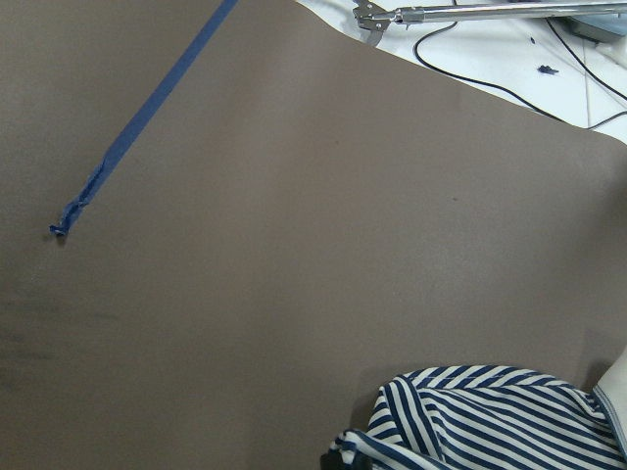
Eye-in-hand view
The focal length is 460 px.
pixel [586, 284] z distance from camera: 0.304 metres
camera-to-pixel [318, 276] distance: 0.262 metres
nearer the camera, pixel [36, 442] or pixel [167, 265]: pixel [36, 442]
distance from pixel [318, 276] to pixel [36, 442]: 0.153 metres
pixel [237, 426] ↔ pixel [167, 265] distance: 0.090 metres
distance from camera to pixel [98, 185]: 0.259 metres
